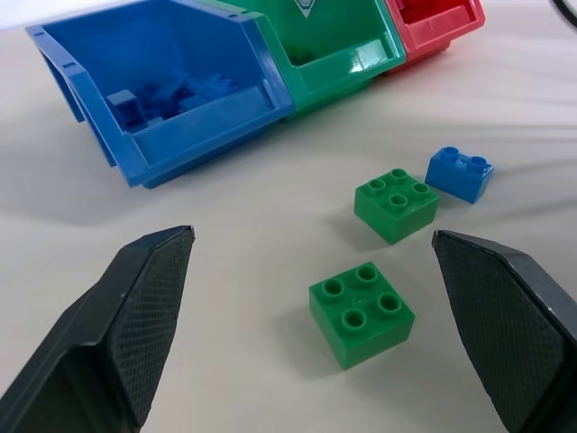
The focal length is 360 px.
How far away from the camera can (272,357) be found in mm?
141

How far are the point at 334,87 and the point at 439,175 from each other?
0.355ft

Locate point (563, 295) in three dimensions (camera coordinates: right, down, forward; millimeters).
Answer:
(52, 15, 66)

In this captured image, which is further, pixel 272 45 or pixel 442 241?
pixel 272 45

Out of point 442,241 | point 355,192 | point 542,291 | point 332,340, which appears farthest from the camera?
point 355,192

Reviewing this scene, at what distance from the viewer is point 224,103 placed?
0.769 feet

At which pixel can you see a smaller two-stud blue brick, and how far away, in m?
[462,171], 0.201 m

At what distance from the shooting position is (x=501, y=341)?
0.236 ft

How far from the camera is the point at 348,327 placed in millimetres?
132

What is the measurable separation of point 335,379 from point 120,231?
144 millimetres

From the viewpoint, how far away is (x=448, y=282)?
95mm

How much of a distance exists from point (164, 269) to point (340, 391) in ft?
0.282

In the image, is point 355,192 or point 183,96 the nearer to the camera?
point 355,192

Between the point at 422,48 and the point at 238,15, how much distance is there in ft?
0.540

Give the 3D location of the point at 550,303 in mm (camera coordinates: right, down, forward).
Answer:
(47, 16, 63)

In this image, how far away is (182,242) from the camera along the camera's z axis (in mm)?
93

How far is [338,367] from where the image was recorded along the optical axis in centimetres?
13.7

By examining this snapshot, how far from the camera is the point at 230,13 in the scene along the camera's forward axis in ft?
0.850
